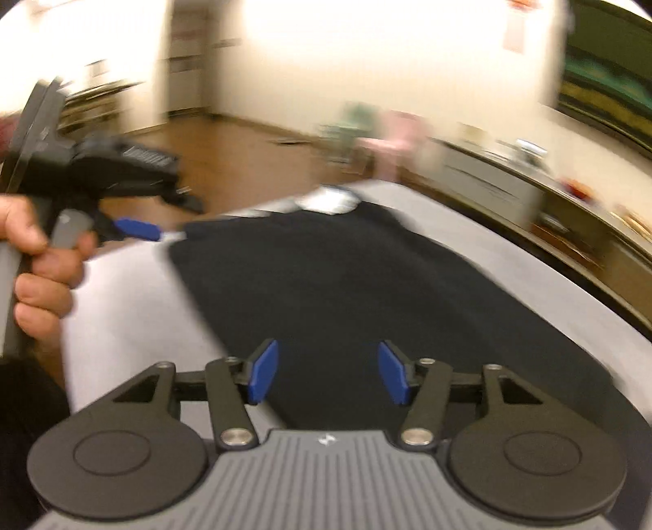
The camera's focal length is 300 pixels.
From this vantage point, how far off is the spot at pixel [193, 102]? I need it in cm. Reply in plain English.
Looking through the camera, the spot at pixel [193, 102] is about 381.2 centimeters away.
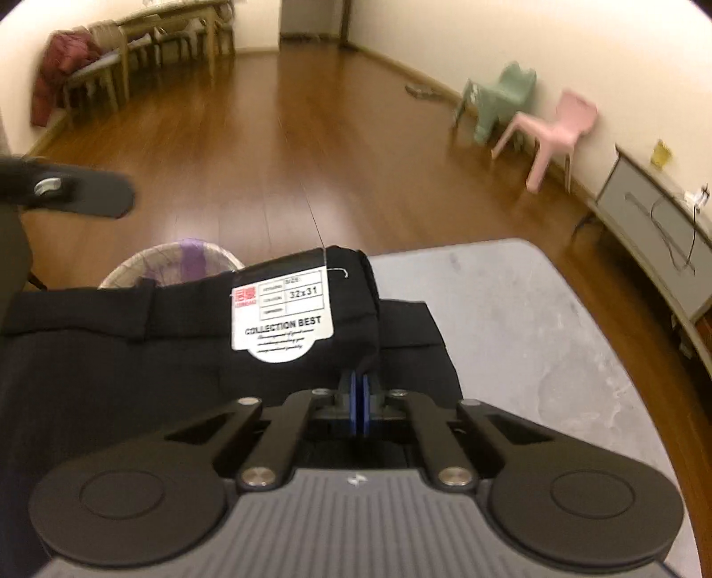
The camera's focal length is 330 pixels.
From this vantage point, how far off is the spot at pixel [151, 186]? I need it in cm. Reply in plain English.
Looking through the camera, the spot at pixel [151, 186] is about 104.4 centimeters away.
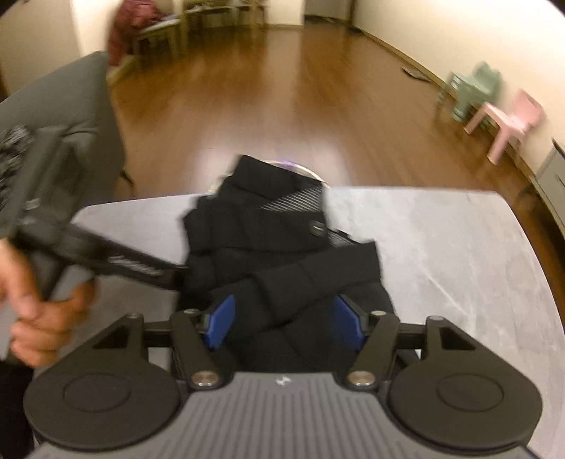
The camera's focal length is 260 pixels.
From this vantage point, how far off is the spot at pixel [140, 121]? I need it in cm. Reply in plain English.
Looking through the camera, the spot at pixel [140, 121] is about 124.7 centimeters away.
